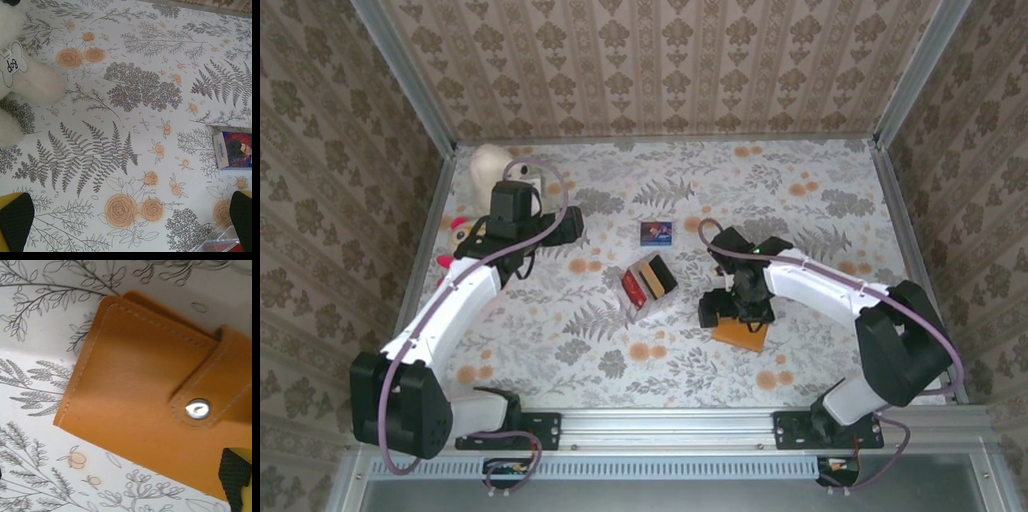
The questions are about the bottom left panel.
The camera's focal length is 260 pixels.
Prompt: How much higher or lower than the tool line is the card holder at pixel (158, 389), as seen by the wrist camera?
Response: 1.5 centimeters up.

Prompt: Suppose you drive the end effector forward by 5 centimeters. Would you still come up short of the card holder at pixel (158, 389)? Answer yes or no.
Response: No.

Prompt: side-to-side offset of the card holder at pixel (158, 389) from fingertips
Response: 2.1 centimeters right.

